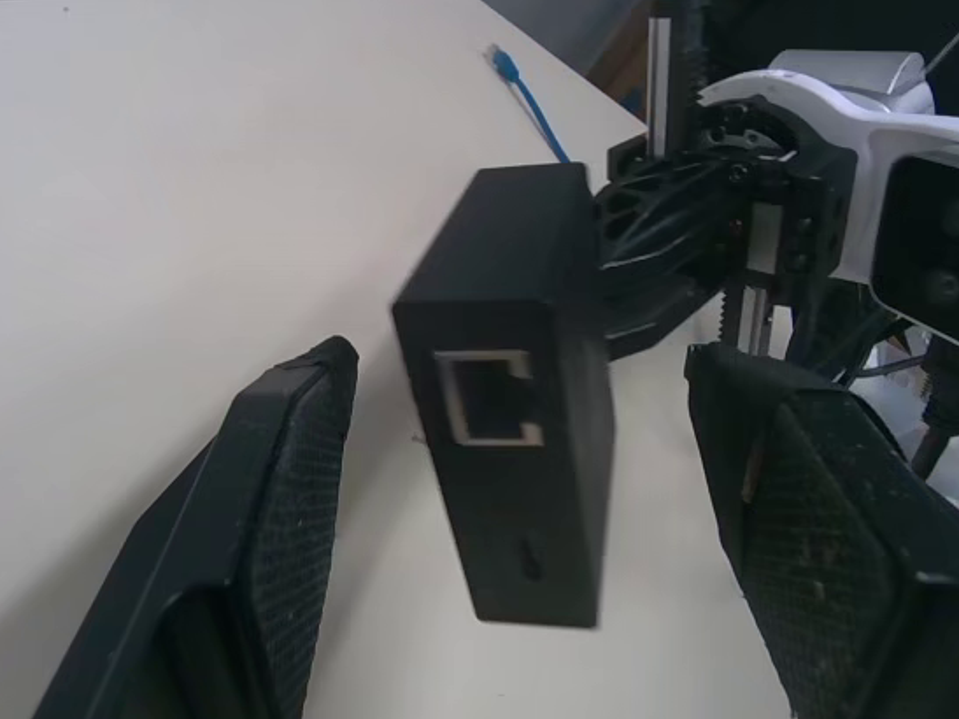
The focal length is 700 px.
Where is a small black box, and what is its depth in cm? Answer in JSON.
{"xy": [500, 313], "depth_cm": 7.9}
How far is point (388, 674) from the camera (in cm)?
15.7
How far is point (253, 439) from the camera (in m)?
0.072
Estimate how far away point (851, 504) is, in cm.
6.1
